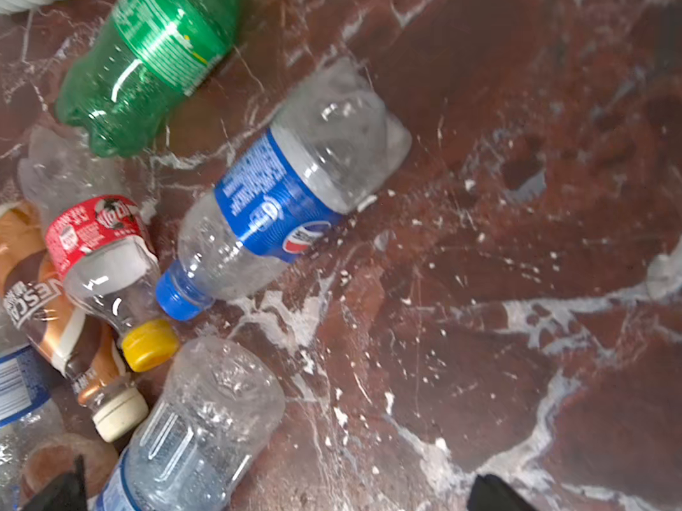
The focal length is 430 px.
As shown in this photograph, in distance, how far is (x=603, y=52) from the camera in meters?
0.21

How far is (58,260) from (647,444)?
29.6 centimetres

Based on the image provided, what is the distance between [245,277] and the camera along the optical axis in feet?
0.72

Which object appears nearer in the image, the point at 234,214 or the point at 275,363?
the point at 234,214

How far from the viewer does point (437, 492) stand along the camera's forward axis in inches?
8.69

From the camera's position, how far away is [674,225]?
19.8cm

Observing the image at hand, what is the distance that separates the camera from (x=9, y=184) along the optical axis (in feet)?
1.12

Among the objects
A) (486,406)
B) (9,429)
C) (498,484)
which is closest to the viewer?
(498,484)

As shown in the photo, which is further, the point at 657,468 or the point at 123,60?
the point at 123,60

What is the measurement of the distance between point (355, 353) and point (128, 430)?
0.519 feet

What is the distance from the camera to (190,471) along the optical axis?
0.20m

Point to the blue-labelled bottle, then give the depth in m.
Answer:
(186,459), 0.197 m

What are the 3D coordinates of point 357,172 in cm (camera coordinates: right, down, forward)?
(0.6, -3.4, 19.4)

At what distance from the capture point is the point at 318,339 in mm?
243

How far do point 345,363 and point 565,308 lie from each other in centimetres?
10.5

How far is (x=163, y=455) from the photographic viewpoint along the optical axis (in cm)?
20.1

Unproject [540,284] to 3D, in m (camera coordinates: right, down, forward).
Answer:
(0.087, 0.012, 0.211)

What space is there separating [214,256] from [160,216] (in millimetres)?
100
